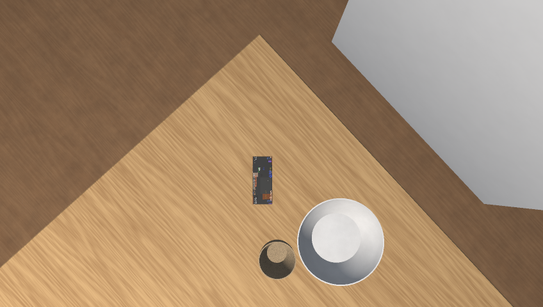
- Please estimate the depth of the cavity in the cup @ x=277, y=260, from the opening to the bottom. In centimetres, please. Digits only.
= 9
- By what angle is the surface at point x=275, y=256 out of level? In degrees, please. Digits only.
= 0
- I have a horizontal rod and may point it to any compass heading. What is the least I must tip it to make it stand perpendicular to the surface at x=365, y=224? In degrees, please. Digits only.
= 29
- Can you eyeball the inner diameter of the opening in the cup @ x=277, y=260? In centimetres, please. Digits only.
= 6
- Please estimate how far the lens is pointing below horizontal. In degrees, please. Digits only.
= 87
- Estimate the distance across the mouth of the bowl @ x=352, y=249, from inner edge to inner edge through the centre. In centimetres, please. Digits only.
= 14
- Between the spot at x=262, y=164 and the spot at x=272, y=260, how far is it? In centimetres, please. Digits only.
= 18
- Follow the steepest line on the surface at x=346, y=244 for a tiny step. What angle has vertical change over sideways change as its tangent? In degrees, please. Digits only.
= 0
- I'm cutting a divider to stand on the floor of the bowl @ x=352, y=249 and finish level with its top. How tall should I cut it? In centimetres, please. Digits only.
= 6
